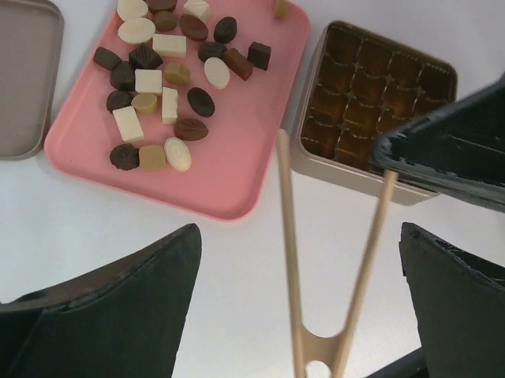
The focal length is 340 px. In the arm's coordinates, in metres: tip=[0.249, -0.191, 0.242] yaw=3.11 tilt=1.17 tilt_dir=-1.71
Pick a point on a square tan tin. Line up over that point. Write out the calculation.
Square tan tin: at (378, 87)
Spot straight below the gripper: (246, 264)
Offset right in the picture ≈ 0.148 m
Offset up in the picture ≈ 0.212 m
Picture right, in the arm's axes = (cos(yaw), sin(yaw)) = (cos(3.11), sin(3.11)) = (-1.000, 0.032)
Picture up, in the arm's axes = (-sin(yaw), cos(yaw)) = (-0.032, -1.000)
Move = offset right · picture right + offset up · picture up = 0.148 · (-1.000, 0.032) + 0.212 · (-0.032, -1.000) = (-0.155, -0.207) m
New position = tip + move = (0.249, -0.191) + (-0.155, -0.207) = (0.094, -0.398) m
Length of the move = √((-0.155)² + (-0.207)²) = 0.259 m
Lined up to begin with (within 0.02 m)? 0.259 ≥ 0.02, so no
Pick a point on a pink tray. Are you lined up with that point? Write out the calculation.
Pink tray: at (244, 168)
Spot straight below the gripper: (246, 264)
Offset right in the picture ≈ -0.007 m
Offset up in the picture ≈ 0.107 m
Picture right, in the arm's axes = (cos(yaw), sin(yaw)) = (cos(3.11), sin(3.11)) = (-1.000, 0.032)
Picture up, in the arm's axes = (-sin(yaw), cos(yaw)) = (-0.032, -1.000)
Move = offset right · picture right + offset up · picture up = -0.007 · (-1.000, 0.032) + 0.107 · (-0.032, -1.000) = (0.004, -0.107) m
New position = tip + move = (0.249, -0.191) + (0.004, -0.107) = (0.253, -0.298) m
Length of the move = √(0.004² + (-0.107)²) = 0.107 m
Lined up (within 0.02 m)? 0.107 ≥ 0.02, so no
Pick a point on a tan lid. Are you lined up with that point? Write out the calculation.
Tan lid: at (7, 79)
Spot straight below the gripper: (246, 264)
Offset right in the picture ≈ -0.255 m
Offset up in the picture ≈ 0.185 m
Picture right, in the arm's axes = (cos(yaw), sin(yaw)) = (cos(3.11), sin(3.11)) = (-1.000, 0.032)
Picture up, in the arm's axes = (-sin(yaw), cos(yaw)) = (-0.032, -1.000)
Move = offset right · picture right + offset up · picture up = -0.255 · (-1.000, 0.032) + 0.185 · (-0.032, -1.000) = (0.249, -0.193) m
New position = tip + move = (0.249, -0.191) + (0.249, -0.193) = (0.498, -0.384) m
Length of the move = √(0.249² + (-0.193)²) = 0.315 m
Lined up (within 0.02 m)? 0.315 ≥ 0.02, so no
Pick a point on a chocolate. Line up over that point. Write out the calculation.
Chocolate: at (148, 81)
Spot straight below the gripper: (246, 264)
Offset right in the picture ≈ -0.116 m
Offset up in the picture ≈ 0.192 m
Picture right, in the arm's axes = (cos(yaw), sin(yaw)) = (cos(3.11), sin(3.11)) = (-1.000, 0.032)
Picture up, in the arm's axes = (-sin(yaw), cos(yaw)) = (-0.032, -1.000)
Move = offset right · picture right + offset up · picture up = -0.116 · (-1.000, 0.032) + 0.192 · (-0.032, -1.000) = (0.110, -0.196) m
New position = tip + move = (0.249, -0.191) + (0.110, -0.196) = (0.359, -0.387) m
Length of the move = √(0.110² + (-0.196)²) = 0.225 m
Lined up to begin with (within 0.02 m)? 0.225 ≥ 0.02, so no
